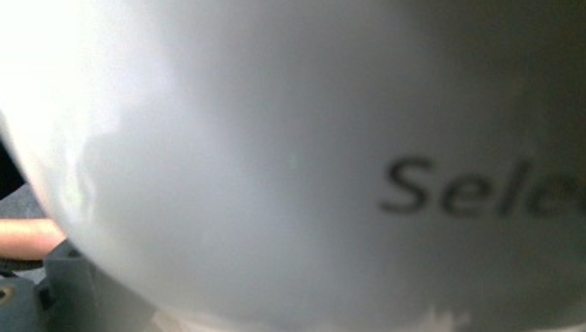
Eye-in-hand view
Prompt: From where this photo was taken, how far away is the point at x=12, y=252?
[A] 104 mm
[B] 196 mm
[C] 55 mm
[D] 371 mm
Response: D

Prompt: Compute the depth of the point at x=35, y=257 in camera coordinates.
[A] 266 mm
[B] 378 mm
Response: B

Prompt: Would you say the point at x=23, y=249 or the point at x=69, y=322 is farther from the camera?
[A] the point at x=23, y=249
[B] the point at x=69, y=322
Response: A

